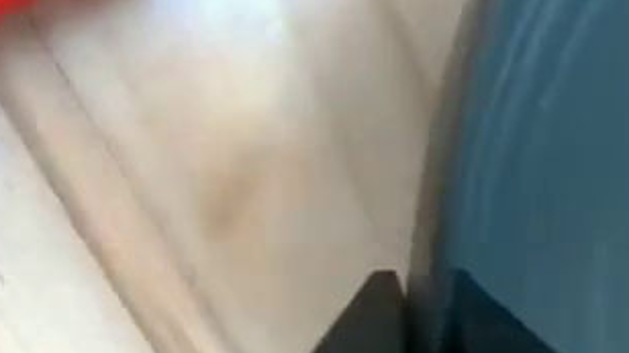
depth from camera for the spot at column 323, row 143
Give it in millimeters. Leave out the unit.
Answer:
132
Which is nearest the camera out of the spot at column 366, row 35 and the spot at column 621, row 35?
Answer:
spot at column 621, row 35
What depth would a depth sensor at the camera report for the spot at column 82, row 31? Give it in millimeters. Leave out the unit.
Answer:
119
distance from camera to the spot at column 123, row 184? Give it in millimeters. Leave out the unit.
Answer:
124
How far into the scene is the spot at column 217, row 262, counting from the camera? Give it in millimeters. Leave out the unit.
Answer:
130
